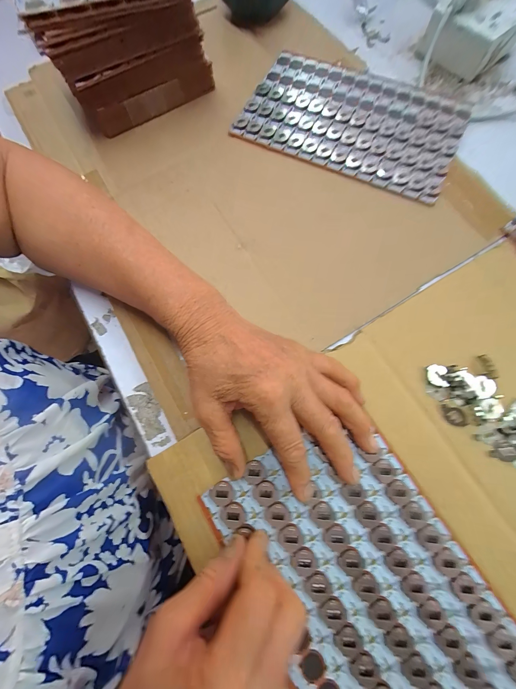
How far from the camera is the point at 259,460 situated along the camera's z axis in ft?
0.708

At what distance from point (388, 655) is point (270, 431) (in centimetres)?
17.6

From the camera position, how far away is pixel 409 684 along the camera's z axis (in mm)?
175

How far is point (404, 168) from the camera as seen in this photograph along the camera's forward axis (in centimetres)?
29.1

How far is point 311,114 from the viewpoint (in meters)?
0.312

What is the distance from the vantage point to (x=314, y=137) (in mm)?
305

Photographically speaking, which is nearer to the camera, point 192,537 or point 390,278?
point 192,537

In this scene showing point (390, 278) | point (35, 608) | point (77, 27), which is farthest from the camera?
point (390, 278)

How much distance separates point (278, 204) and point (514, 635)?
419 millimetres

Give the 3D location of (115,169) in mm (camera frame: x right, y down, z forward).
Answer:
(-165, -204, 301)

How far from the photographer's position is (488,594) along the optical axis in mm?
186

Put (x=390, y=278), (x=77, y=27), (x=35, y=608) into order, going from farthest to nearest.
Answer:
(x=390, y=278)
(x=77, y=27)
(x=35, y=608)

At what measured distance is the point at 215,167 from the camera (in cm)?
30.2

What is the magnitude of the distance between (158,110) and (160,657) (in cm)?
49.1

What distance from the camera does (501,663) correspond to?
176mm

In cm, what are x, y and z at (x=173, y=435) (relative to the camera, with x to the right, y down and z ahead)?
(-7.4, 8.0, 22.8)

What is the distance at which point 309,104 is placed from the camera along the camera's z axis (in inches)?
12.33

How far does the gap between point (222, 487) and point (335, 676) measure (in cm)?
14.2

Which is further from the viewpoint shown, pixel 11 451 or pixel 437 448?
pixel 437 448

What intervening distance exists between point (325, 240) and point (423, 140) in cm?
14.7

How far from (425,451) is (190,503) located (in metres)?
0.200

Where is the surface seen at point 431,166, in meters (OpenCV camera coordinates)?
(0.195, -0.199, 0.290)
